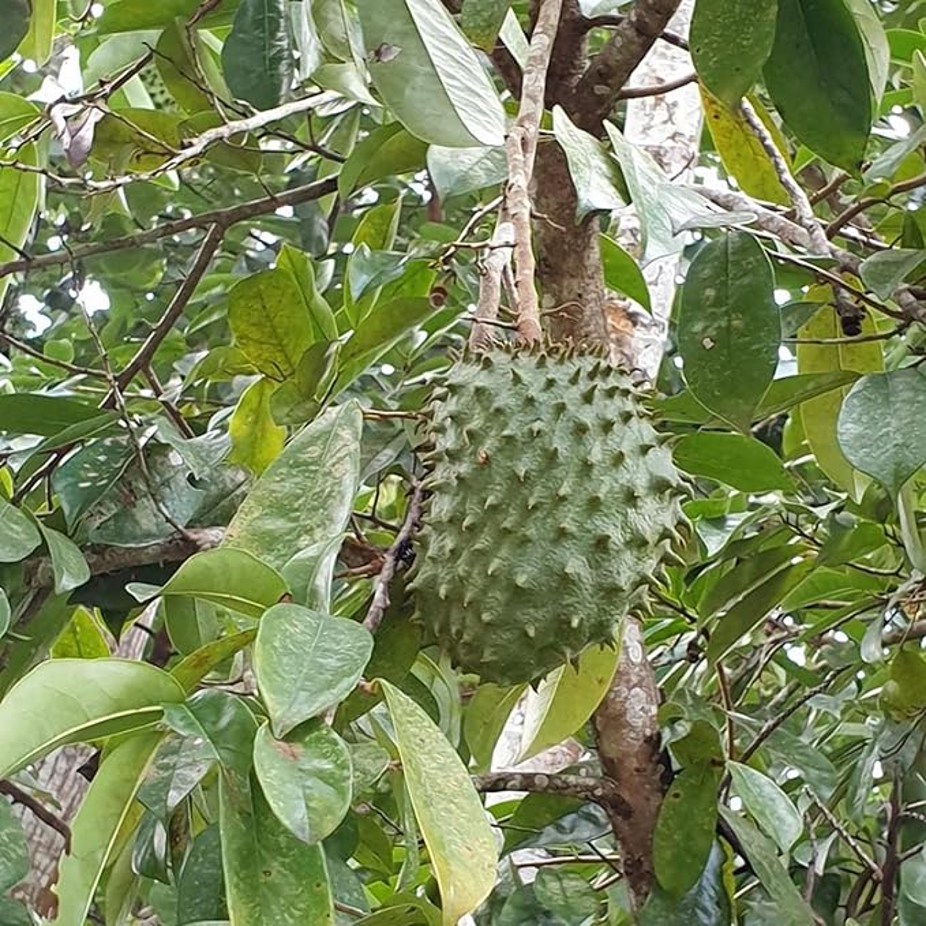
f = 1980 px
Operator: Is the surface at (734, 473) farther from the camera than the spiny green fruit at pixel (540, 509), or is it the other way around?
Robot: The surface at (734, 473)
Operator: Who's farther from the camera here, the surface at (593, 300) or the surface at (532, 581)?
Robot: The surface at (593, 300)
Operator: From where this photo was taken, how far away is the surface at (711, 375)?
Robot: 109.5 centimeters
Operator: Estimate how far from the lens the green leaf at pixel (730, 327) is.
Robot: 109.8 centimeters
Operator: What's the camera depth reading for the yellowing leaf at pixel (566, 700)?
Robot: 116.9 centimeters
Operator: What's the spatial distance between the spiny green fruit at pixel (540, 509) and the yellowing leaf at pixel (566, 700)?
Robot: 17.4 centimeters
